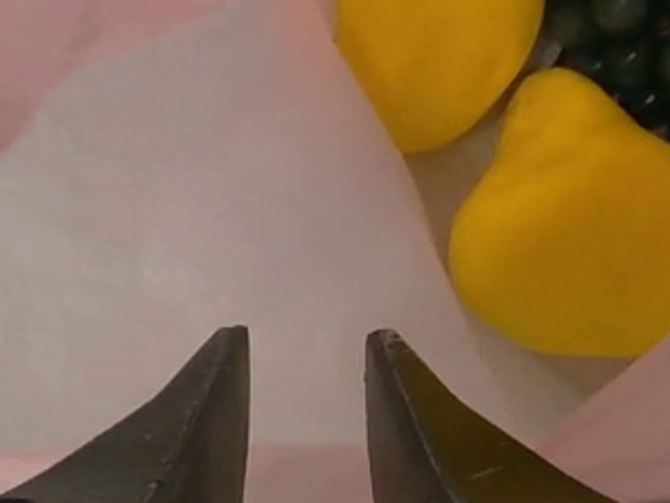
Input: Which one is less deep in the scene, the surface at column 23, row 215 or the surface at column 630, row 82?
[1] the surface at column 630, row 82 [2] the surface at column 23, row 215
Output: 1
Input: Which is farther from the spot the photo was taken from, the surface at column 197, row 501 or the surface at column 662, row 208?
[1] the surface at column 197, row 501 [2] the surface at column 662, row 208
Output: 2
Input: Order the surface at column 436, row 445 and the surface at column 490, row 404 by distance to the camera: which is closest?
[1] the surface at column 490, row 404 [2] the surface at column 436, row 445
Output: 2
Input: Tell me the distance from the viewpoint to the surface at column 95, row 199.
[1] 15.3 cm [2] 30.2 cm
Output: 2
Input: What is the true 3D distance from the surface at column 436, row 445 to the surface at column 95, row 199?
[1] 16.0 cm [2] 22.8 cm
Output: 2
